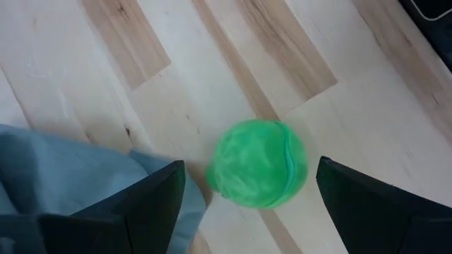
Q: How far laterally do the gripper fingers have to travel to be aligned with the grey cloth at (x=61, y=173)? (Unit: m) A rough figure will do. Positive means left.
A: 0.11
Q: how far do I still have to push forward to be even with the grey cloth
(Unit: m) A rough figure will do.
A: 0.02
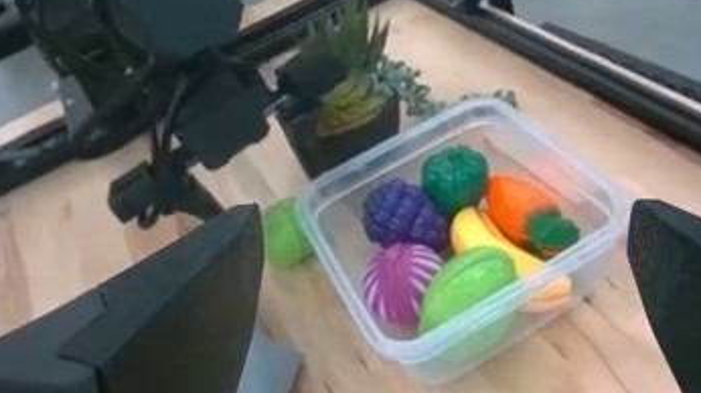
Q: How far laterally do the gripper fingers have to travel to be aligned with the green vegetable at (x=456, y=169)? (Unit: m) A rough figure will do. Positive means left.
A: -0.04
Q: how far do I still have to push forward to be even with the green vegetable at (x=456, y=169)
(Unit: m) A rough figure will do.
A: 0.32
